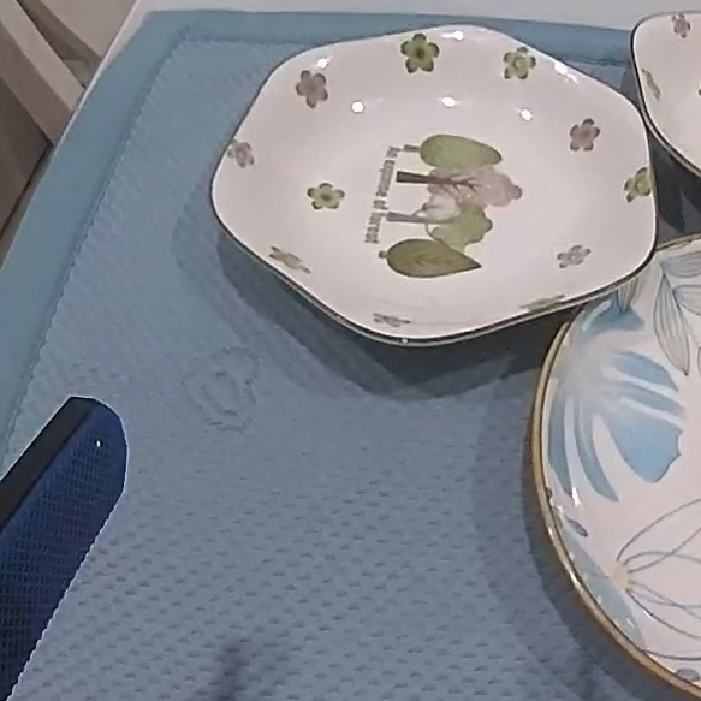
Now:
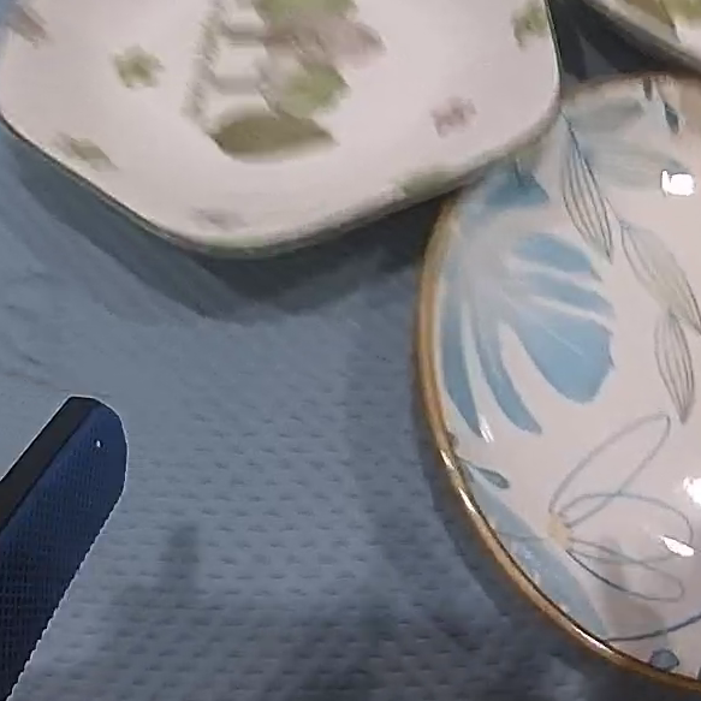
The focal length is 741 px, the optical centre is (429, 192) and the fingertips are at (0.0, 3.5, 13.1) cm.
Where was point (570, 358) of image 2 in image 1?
[646, 447]
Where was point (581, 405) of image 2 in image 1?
[651, 483]
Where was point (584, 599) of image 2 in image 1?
[636, 626]
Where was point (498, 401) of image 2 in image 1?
[587, 474]
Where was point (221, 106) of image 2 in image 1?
[391, 231]
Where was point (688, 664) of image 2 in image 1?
out of view
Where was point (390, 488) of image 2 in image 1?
[499, 534]
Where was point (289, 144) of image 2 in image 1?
[443, 267]
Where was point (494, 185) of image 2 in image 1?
[600, 311]
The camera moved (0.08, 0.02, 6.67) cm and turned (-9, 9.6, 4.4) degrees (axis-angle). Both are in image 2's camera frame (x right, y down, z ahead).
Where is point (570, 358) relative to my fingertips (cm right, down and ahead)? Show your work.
In image 1: (646, 447)
Lens distortion: too large to triangulate
Depth ≈ 20.8 cm
Right of the camera ≈ 4.1 cm
Down from the camera ≈ 4.8 cm
Offset = (right, down, depth) - fingertips = (4.1, 4.8, 20.8) - (0.0, 3.5, 13.1) = (4.1, 1.3, 7.7) cm
Between the fingers? no
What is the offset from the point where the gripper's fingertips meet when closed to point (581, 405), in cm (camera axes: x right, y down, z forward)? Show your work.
In image 1: (651, 483)
Lens distortion: too large to triangulate
Depth ≈ 19.9 cm
Right of the camera ≈ 4.3 cm
Down from the camera ≈ 6.0 cm
Offset = (right, down, depth) - fingertips = (4.3, 6.0, 19.9) - (0.0, 3.5, 13.1) = (4.3, 2.5, 6.8) cm
Between the fingers? no
